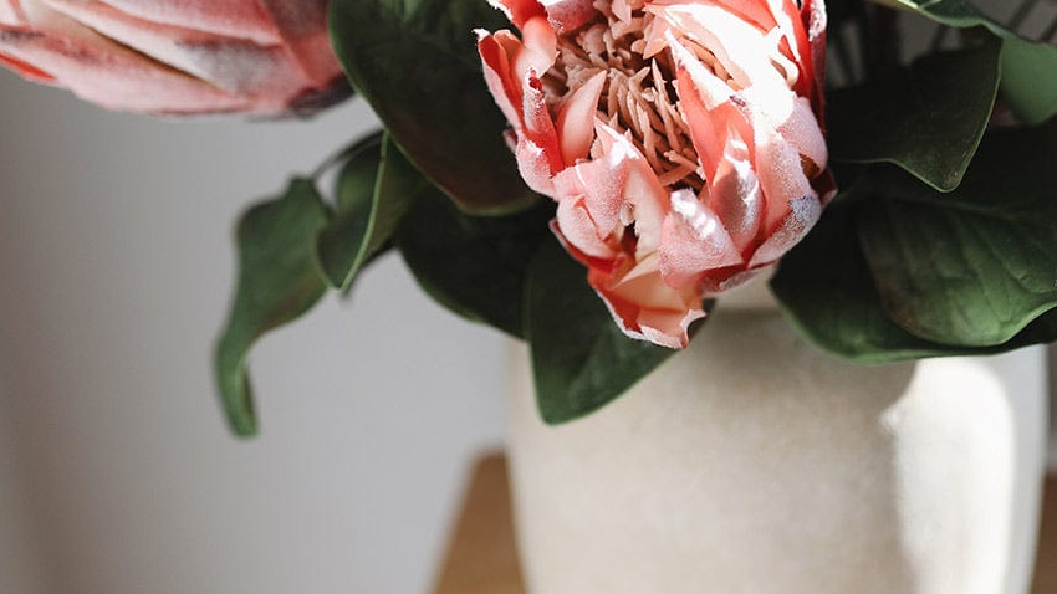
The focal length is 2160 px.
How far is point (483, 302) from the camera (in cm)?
63.0
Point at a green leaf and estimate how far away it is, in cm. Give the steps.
Pixel: (856, 301)
Opposite edges: (779, 267), (1056, 339)
Size in pixels = √((1056 − 779)² + (339 − 267)²) = 286 px
Physical size ≈ 8.0 cm
Depth = focal length × physical size ÷ size in pixels = 2160 × 8.0 ÷ 286 = 60.4 cm
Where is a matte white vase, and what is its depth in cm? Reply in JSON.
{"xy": [781, 563], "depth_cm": 64.2}
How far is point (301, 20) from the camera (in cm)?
60.7
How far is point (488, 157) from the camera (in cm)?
60.4
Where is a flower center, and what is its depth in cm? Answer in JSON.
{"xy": [628, 85], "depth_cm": 53.8}
